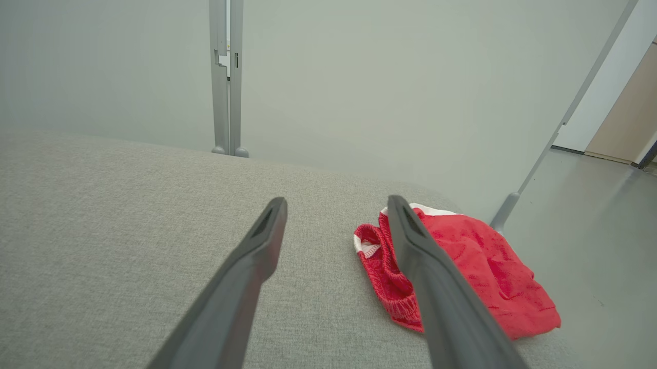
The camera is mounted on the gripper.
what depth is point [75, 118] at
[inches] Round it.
28

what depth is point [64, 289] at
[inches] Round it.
7

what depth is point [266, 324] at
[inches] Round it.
8

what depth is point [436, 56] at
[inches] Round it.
26

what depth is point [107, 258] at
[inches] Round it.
9

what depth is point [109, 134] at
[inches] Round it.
29

